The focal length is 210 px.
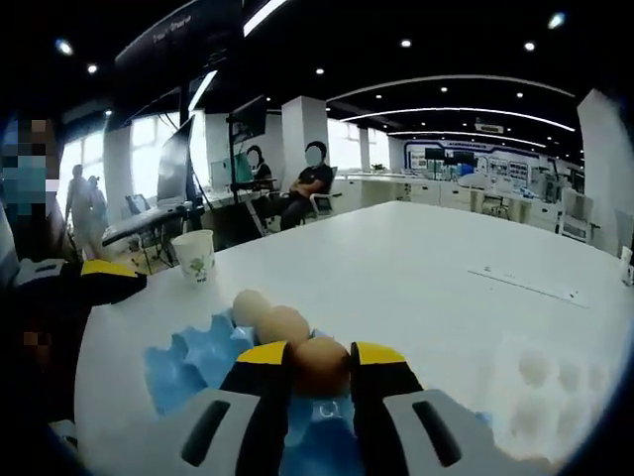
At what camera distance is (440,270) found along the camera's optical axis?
315mm

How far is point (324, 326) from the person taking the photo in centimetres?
22.3

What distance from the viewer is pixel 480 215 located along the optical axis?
2.121 feet

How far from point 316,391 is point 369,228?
1.665 feet

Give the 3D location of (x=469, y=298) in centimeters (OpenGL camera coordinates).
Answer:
(20.5, -7.3, -23.1)

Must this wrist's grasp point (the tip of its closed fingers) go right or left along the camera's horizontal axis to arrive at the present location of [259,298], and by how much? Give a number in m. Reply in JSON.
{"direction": "left", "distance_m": 0.068}

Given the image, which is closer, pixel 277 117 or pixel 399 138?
pixel 277 117

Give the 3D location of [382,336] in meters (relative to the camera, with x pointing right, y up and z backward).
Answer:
(0.065, -0.095, -0.199)

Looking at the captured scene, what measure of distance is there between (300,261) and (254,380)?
32.9 cm

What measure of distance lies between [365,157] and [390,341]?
6766 millimetres

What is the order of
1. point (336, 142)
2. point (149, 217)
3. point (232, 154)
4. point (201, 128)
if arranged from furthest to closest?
point (336, 142) → point (201, 128) → point (232, 154) → point (149, 217)

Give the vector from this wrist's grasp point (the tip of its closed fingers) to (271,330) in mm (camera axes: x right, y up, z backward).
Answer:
(-47, -7, -15)

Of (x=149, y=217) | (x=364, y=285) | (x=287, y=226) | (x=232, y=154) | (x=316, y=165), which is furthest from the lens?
(x=316, y=165)

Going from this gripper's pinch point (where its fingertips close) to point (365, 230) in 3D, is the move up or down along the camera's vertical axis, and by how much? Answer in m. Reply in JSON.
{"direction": "up", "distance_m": 0.097}

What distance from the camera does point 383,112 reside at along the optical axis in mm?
4970

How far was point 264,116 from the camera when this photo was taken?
1.354 metres

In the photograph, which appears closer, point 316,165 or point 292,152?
point 316,165

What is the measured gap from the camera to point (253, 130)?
56.38 inches

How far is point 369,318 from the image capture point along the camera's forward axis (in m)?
0.229

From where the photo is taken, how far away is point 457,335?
178 mm

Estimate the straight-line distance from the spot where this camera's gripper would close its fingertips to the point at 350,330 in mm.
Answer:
96

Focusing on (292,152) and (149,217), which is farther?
(292,152)

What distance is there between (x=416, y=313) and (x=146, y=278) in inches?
18.26

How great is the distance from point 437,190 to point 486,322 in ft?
8.348

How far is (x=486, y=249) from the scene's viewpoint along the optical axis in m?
0.369

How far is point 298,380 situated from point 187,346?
11.8 centimetres

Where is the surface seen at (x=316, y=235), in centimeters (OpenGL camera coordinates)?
(-1.1, 2.7, -53.2)
